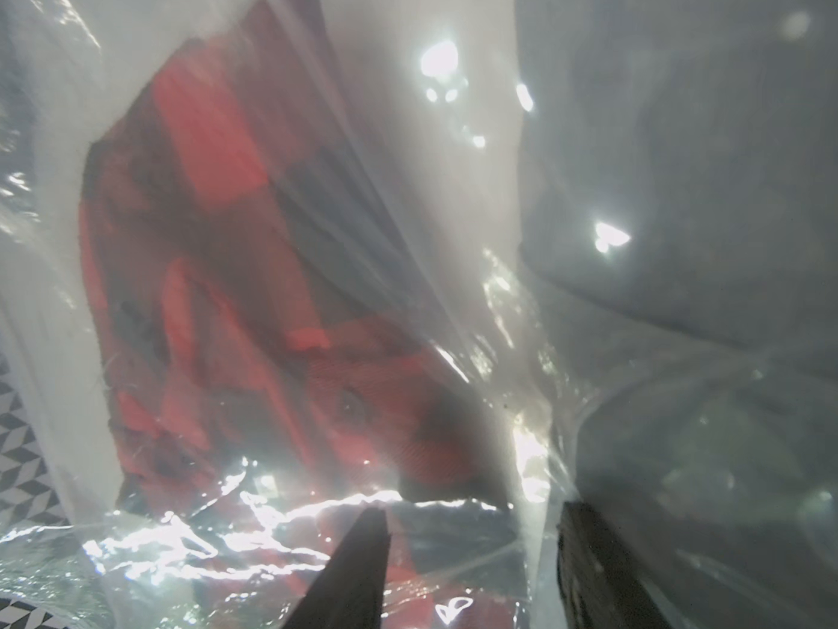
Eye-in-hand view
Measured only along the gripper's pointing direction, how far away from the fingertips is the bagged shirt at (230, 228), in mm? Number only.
53
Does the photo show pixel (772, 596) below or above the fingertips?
below
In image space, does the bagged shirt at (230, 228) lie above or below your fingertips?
above
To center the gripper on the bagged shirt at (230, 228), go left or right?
left
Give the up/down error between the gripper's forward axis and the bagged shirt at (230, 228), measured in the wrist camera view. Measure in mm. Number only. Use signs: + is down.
-45
